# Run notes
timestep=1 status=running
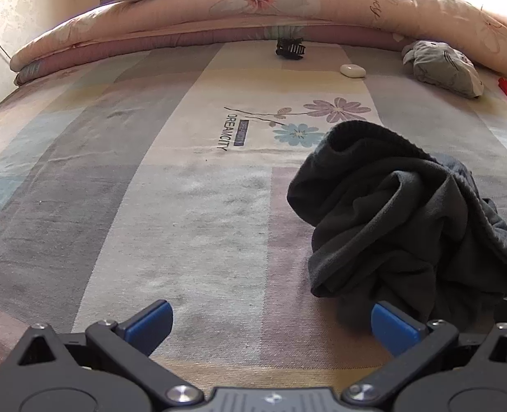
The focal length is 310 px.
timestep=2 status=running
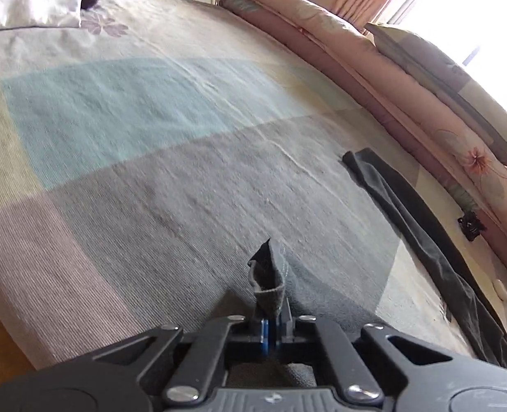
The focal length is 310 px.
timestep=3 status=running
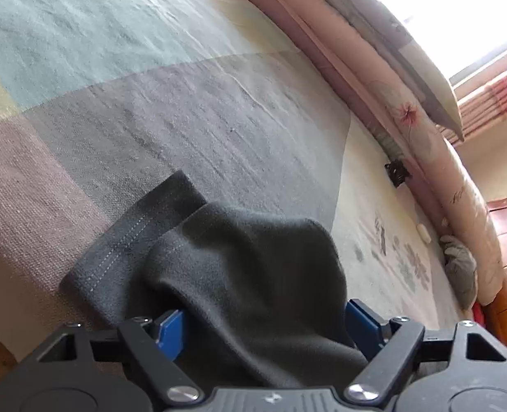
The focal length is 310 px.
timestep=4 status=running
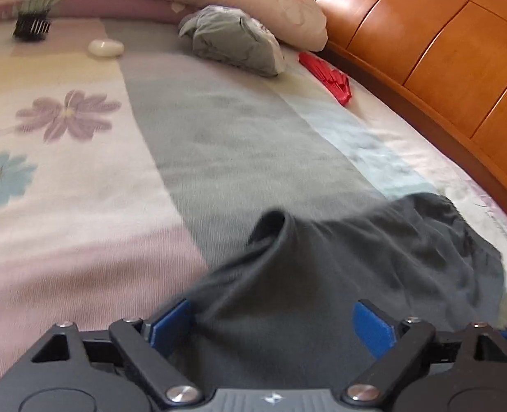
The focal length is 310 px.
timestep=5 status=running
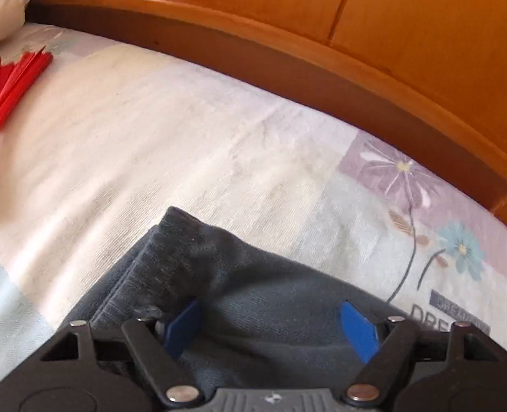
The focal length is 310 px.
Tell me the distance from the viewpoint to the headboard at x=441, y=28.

231 millimetres.

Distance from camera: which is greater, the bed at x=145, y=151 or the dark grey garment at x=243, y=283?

The bed.

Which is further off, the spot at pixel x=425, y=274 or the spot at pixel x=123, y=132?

The spot at pixel x=123, y=132.

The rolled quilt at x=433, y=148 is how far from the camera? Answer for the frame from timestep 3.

828 millimetres.

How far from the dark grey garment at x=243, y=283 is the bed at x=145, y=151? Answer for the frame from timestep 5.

153 millimetres.

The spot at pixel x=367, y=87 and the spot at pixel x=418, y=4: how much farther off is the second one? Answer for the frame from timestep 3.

1089 millimetres.

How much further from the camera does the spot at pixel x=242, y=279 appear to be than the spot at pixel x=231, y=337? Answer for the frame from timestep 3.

24 millimetres.

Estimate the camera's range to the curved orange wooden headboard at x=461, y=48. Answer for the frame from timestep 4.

612 millimetres.

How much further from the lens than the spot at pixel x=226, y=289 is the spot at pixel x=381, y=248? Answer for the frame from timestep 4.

56 millimetres.

